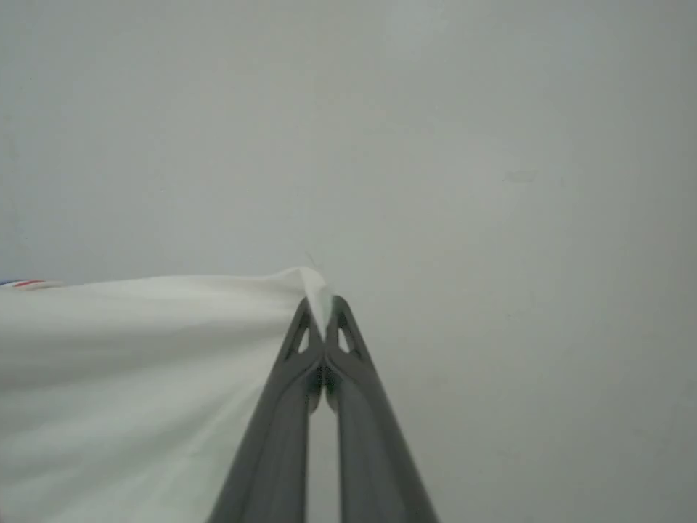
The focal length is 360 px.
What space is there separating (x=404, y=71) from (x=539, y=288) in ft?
0.83

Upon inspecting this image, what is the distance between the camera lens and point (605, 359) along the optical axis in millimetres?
369

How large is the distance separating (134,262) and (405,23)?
356mm

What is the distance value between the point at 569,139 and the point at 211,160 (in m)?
0.35

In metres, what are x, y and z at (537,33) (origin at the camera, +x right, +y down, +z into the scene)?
(0.191, -0.231, 0.366)

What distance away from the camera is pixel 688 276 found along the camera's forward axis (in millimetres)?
383

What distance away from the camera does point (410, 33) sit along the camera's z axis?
367 mm

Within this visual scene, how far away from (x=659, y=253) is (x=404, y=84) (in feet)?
1.02

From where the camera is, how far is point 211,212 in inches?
13.06

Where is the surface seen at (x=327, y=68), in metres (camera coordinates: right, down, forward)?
(-0.022, -0.198, 0.366)

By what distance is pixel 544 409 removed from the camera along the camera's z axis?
0.37 metres

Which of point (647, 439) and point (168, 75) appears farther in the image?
point (647, 439)

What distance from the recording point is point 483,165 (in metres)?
0.35

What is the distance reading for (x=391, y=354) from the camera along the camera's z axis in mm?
335

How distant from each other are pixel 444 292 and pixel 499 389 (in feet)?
0.37

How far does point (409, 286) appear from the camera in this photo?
334mm

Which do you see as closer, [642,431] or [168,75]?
[168,75]

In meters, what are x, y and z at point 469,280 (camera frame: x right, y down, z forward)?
(0.112, 0.018, 0.341)

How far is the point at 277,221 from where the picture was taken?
34.0cm

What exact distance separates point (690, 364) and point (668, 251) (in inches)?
4.82
